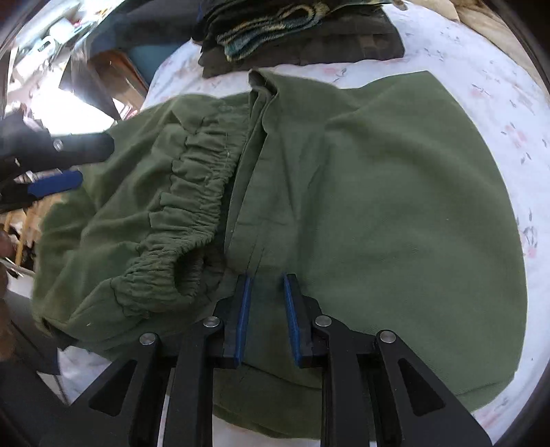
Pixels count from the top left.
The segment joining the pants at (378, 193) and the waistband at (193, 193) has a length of 4 inches.
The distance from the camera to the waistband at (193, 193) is 4 inches.
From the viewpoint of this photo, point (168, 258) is 4 inches away.
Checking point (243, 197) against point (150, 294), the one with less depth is point (150, 294).
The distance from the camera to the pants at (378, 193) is 4 inches.
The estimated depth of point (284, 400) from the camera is 3 inches.
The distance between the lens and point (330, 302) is 4 inches.
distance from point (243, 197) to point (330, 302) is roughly 3 inches
